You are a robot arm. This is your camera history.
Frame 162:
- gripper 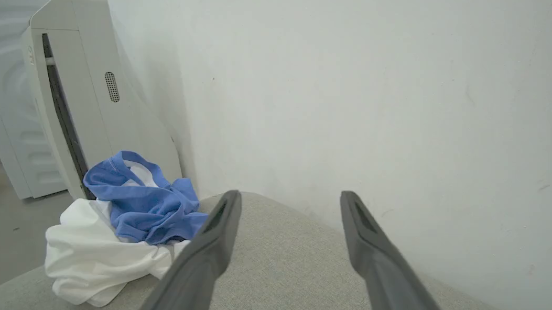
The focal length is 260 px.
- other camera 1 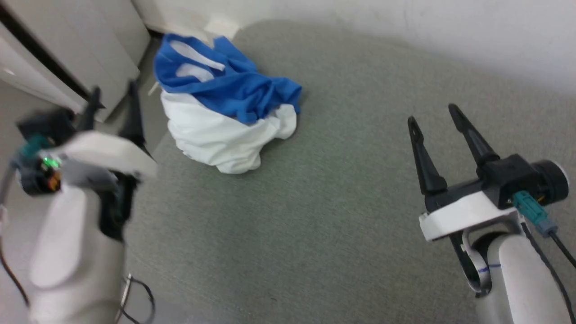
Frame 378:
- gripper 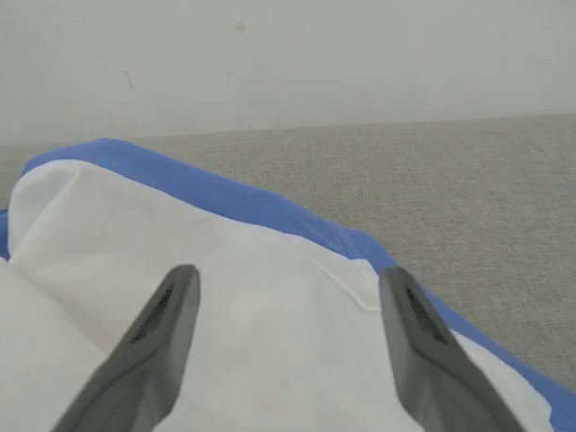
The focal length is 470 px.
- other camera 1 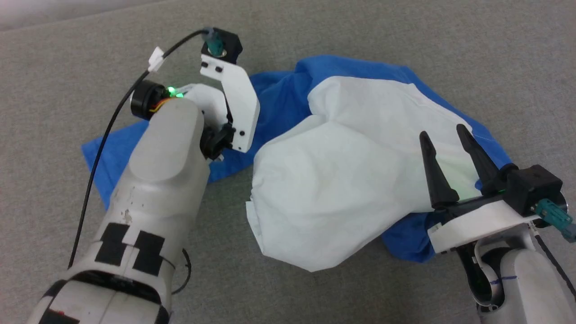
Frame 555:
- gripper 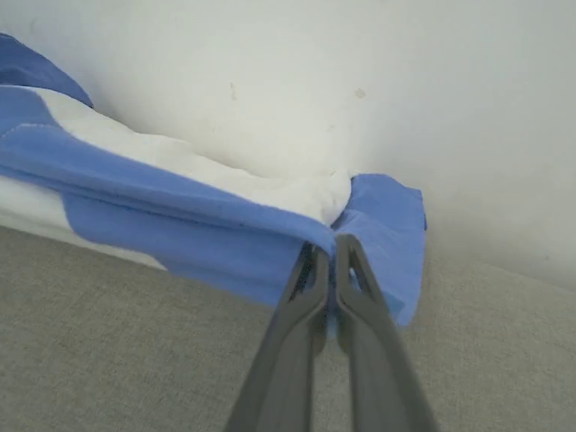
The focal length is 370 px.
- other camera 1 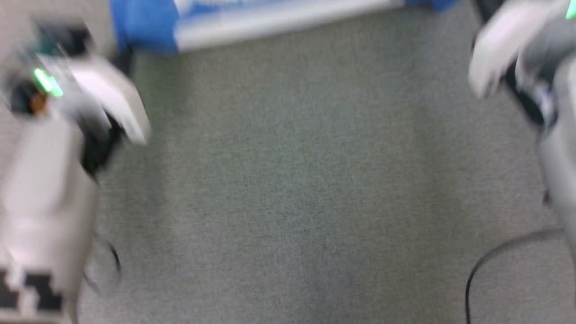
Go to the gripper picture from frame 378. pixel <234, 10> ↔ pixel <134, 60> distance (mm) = 117
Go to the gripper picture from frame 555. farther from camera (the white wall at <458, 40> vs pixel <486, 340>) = white wall at <458, 40>
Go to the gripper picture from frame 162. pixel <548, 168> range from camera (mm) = 298
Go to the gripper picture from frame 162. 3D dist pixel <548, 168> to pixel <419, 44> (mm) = 244
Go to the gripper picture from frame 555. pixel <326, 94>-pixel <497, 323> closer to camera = pixel <497, 323>
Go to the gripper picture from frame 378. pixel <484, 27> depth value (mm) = 479
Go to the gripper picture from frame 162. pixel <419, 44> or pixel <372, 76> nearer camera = pixel <419, 44>
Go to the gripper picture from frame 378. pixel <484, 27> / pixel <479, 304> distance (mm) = 367
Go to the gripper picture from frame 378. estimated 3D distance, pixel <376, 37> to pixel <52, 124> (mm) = 369
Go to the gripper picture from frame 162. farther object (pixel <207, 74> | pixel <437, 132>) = pixel <207, 74>
